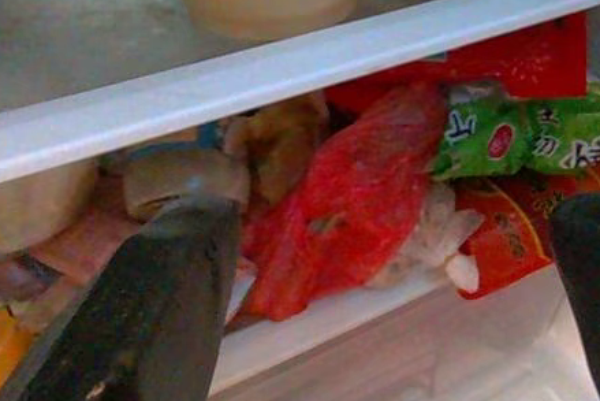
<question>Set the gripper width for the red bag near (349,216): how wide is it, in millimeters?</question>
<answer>Approximately 74 millimeters.</answer>
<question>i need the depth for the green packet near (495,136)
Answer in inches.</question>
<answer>Approximately 13.8 inches.</answer>
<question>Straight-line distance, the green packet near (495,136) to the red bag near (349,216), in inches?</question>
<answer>Approximately 4.1 inches.</answer>
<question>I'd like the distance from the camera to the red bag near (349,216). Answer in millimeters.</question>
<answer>Approximately 335 millimeters.</answer>
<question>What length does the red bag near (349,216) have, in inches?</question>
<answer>Approximately 6.9 inches.</answer>
